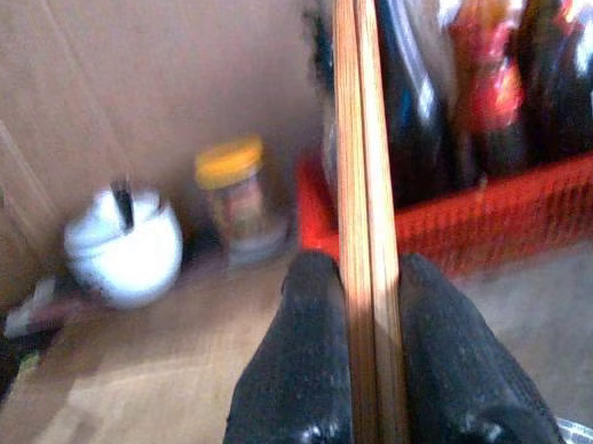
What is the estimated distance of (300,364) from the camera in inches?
2.44

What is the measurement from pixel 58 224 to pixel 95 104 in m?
0.161

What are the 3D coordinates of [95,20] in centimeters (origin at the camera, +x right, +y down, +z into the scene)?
(-20.3, -20.4, 48.5)

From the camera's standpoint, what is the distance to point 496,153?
1.180 feet

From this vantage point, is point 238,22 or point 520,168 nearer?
point 520,168

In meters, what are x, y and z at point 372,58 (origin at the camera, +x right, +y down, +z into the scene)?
(0.021, -0.044, 0.125)

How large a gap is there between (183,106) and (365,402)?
0.494m

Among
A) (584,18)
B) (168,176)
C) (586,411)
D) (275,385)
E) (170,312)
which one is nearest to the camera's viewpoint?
(275,385)

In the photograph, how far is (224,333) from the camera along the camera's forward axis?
0.413 m

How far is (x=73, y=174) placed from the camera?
55.5 centimetres

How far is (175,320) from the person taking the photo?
460 mm

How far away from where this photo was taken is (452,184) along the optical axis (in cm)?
38.3

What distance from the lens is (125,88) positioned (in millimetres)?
514

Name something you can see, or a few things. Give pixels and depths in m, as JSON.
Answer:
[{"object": "yellow-lidded jar", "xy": [235, 195], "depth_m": 0.475}, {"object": "white lidded pot", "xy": [127, 252], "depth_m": 0.471}]

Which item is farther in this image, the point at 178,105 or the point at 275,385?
the point at 178,105

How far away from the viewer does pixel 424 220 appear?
0.335 metres

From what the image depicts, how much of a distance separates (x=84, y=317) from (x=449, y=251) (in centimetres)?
39.4

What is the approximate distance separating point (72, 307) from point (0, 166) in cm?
18.1
